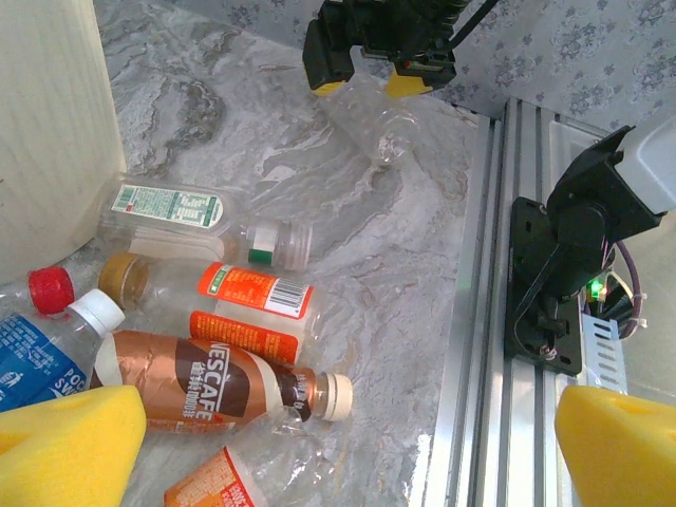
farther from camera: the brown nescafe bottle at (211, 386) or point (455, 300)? Point (455, 300).
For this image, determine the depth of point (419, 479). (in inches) 11.6 in.
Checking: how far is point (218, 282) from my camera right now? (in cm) 28.4 cm.
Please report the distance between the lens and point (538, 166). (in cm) 52.9 cm.
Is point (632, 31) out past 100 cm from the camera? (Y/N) N.
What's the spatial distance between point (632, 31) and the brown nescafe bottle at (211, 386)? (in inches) 24.2 in.
